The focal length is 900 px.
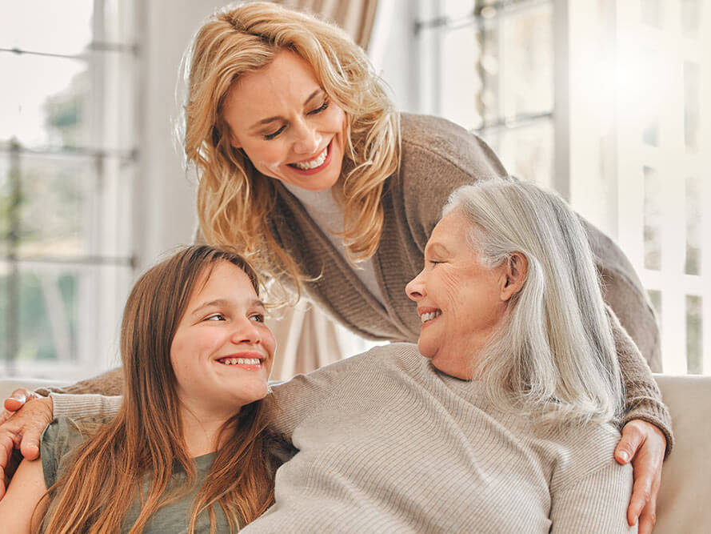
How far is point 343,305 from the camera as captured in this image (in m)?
2.18

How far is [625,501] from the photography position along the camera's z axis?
130cm

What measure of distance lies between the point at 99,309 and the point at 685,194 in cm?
239

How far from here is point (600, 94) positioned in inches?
125

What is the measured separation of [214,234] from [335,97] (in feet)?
1.40

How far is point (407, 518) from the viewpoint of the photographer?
51.9 inches

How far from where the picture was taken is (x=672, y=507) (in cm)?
144

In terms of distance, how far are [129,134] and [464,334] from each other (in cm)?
273

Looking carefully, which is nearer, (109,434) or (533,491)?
(533,491)

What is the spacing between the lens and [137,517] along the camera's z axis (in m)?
1.46

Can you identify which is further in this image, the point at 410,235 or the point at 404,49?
the point at 404,49

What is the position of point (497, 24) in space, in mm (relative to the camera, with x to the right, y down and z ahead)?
(589, -1003, 3730)

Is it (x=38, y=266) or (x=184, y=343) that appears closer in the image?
(x=184, y=343)

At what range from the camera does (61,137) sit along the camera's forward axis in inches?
150

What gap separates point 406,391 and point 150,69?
266 cm

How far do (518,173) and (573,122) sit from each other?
47 centimetres

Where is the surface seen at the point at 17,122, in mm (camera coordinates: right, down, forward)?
(-1402, -598, 3727)

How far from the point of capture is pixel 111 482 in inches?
59.1

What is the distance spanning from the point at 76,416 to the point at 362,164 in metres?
0.73

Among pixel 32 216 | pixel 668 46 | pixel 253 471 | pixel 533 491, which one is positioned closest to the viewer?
pixel 533 491

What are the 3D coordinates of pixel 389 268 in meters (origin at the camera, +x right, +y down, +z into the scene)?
(0.07, 0.00, 1.98)

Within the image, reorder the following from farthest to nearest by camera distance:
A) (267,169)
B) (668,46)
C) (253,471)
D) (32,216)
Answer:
1. (32,216)
2. (668,46)
3. (267,169)
4. (253,471)

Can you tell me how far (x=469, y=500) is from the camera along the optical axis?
4.25 ft
